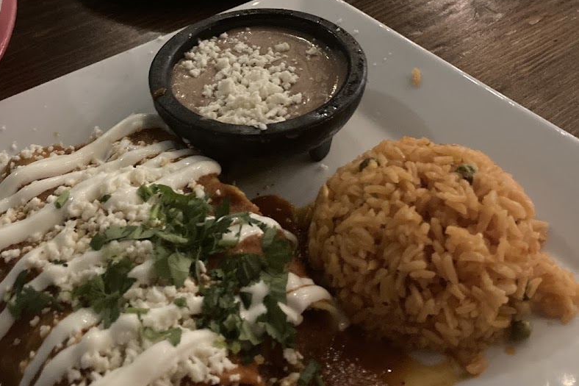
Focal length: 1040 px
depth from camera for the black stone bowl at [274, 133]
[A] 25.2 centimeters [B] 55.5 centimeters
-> B
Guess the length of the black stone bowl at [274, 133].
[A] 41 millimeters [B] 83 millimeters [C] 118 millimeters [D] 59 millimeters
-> C
